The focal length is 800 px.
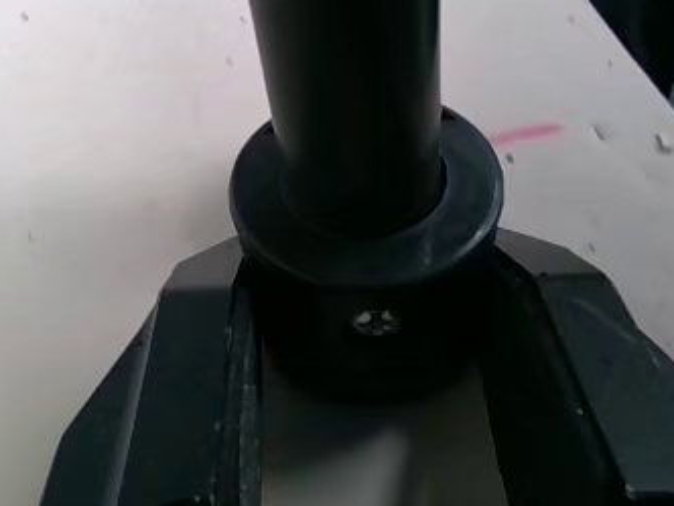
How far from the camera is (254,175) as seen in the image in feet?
0.280

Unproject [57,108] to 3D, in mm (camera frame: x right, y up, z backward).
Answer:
(-46, 24, -126)

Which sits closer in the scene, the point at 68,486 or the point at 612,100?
the point at 68,486

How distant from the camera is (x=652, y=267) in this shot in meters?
0.108

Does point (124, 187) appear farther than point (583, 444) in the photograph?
Yes

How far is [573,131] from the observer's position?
0.400ft

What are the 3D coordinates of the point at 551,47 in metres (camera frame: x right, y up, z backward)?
(0.036, 0.034, -0.133)

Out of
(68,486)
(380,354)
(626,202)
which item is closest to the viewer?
(68,486)

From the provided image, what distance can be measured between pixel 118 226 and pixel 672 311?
74 mm

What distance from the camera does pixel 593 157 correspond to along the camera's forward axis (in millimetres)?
119

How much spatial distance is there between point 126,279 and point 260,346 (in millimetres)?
26

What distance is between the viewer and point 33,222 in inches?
4.46

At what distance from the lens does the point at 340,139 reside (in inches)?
2.80

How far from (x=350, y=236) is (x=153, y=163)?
0.051m

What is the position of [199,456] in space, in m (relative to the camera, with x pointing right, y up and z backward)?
(-0.011, -0.015, -0.063)

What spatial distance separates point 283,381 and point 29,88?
0.226 ft

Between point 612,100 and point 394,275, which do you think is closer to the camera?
point 394,275

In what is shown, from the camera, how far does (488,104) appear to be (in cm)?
12.6

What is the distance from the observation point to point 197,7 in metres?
0.141

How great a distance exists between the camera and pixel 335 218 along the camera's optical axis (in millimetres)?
79

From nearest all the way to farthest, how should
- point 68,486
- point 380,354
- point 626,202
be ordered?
point 68,486, point 380,354, point 626,202
